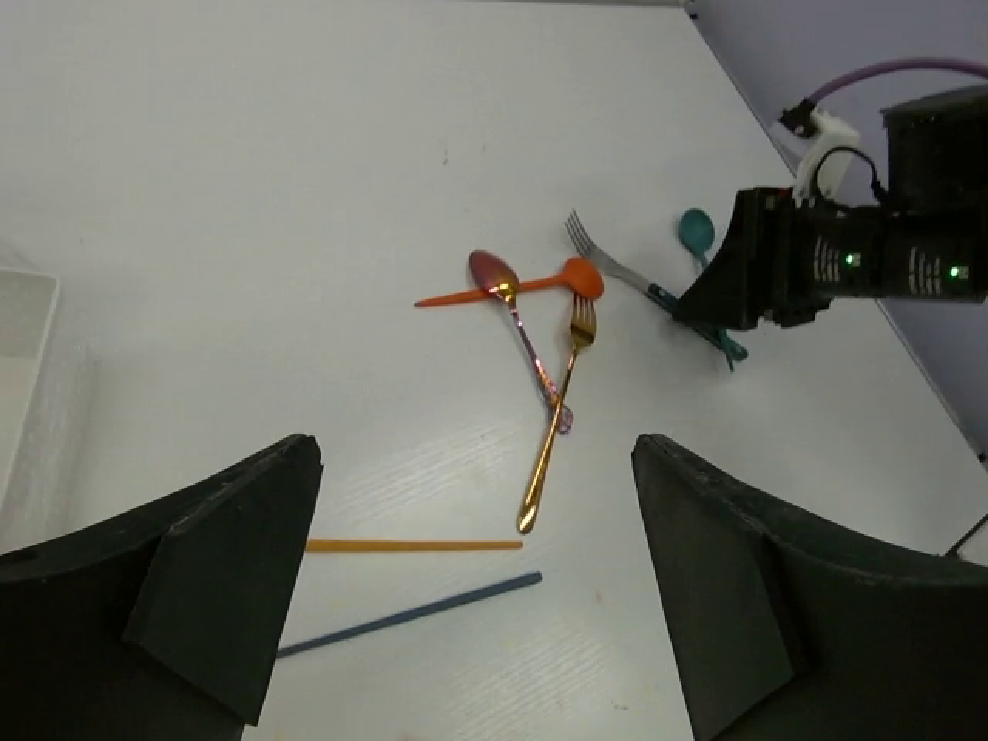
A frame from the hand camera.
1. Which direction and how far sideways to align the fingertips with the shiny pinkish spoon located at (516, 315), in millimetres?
Right: 21 millimetres.
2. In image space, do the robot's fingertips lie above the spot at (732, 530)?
Yes.
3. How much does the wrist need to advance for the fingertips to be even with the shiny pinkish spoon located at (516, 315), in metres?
About 0.252 metres.
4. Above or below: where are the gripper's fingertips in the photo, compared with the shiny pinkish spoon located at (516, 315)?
Below.
